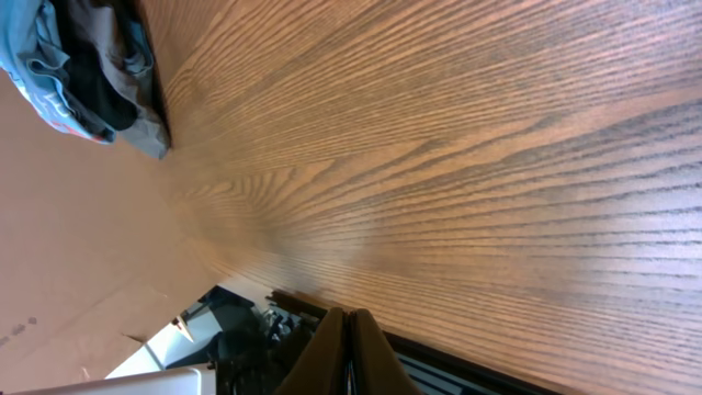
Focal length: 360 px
- Which is further off, the point at (346, 249) or the point at (450, 155)? Tell me briefly.
- The point at (346, 249) sits farther back.
- How much distance separates the camera from the point at (310, 219), in inches? Tell me briefly.
- It's 15.8 inches away.
- What is the distance between the camera and the point at (126, 206), in inches? Tell me briefly.
- Its depth is about 32.9 inches.
- Give me the depth of the point at (149, 193). Report lengths in inches. Tell me briefly.
- The depth is 34.3 inches.
- Depth estimate for the point at (146, 316), please. Report lengths in inches. Tell me briefly.
- I'd say 33.0 inches.
- how far away is the point at (94, 180) from the camera in this shot
Report lengths in inches. Tell me briefly.
- 31.4 inches from the camera.
- Work out how far the point at (126, 206) is from the point at (149, 193). Report lengths in inches. Tell me briefly.
- 2.3 inches
- Distance between the point at (146, 316) and the point at (346, 249) please
Report lengths in inches. Tell me briefly.
- Roughly 27.6 inches in a straight line.
